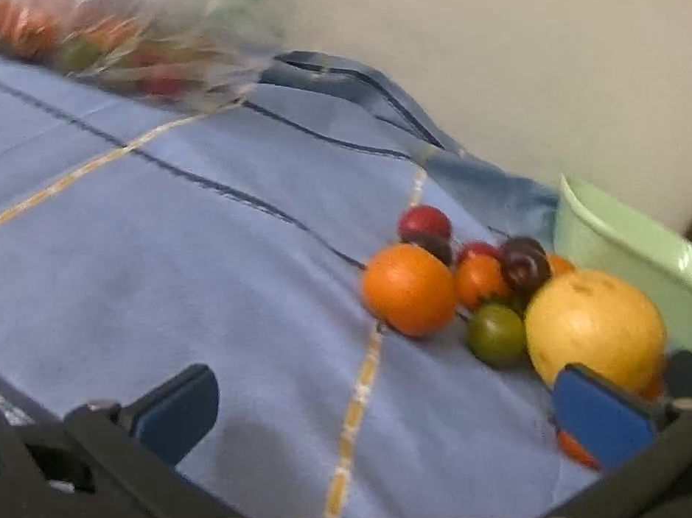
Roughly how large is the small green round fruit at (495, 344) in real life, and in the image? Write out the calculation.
True span ≈ 2.9 cm
Opposite edges: (491, 304), (498, 368)
Span in pixels = sqrt((498 - 491)^2 + (368 - 304)^2) = 64 px
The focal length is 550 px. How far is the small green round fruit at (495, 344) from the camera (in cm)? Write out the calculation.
Distance from the camera = focal length * true span / span in pixels = 550 * 2.9 / 64 = 24.9 cm
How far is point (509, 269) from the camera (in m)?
0.278
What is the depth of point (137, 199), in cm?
23.2
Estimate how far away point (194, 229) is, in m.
0.233
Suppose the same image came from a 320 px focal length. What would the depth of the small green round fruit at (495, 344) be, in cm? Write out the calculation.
Distance from the camera = focal length * true span / span in pixels = 320 * 2.9 / 64 = 14.5 cm
